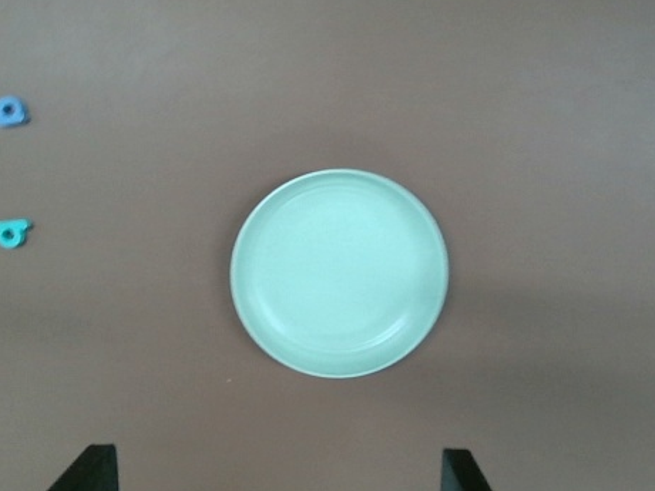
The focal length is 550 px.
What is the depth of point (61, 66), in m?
0.496
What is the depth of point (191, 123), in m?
0.506
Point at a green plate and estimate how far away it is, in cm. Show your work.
Position in the image: (341, 254)
Edge pixels: (231, 273), (447, 273)
Span in pixels = 447 - 231 = 216 px
Physical span: about 20.0 cm
Depth = focal length * physical span / span in pixels = 550 * 20.0 / 216 = 50.9 cm
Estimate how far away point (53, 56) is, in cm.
49.5
